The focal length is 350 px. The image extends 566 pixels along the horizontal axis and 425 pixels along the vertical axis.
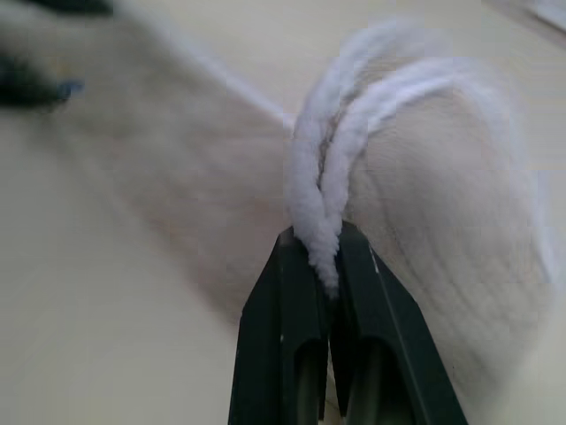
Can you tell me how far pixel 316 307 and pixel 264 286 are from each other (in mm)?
12

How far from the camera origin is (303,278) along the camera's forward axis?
0.215 feet

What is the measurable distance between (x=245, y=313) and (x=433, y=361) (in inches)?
1.30

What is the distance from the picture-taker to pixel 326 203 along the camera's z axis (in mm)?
78

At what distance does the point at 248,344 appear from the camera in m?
0.059

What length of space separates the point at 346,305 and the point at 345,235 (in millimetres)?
16

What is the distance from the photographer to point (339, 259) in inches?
2.75

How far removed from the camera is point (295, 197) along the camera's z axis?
0.252 feet

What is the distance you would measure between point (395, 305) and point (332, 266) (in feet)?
0.045

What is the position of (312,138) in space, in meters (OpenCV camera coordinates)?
(0.008, -0.018, 0.084)

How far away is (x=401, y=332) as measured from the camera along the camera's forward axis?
0.196 ft

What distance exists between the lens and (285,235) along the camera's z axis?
7.6 centimetres

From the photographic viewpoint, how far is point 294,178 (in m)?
0.079

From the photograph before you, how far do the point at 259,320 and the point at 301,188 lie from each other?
0.099 feet

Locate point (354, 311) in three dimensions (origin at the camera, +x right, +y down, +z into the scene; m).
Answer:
(0.013, 0.017, 0.060)

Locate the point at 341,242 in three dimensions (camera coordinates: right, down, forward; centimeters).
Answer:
(1.3, 0.6, 7.2)

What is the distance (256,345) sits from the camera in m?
0.059
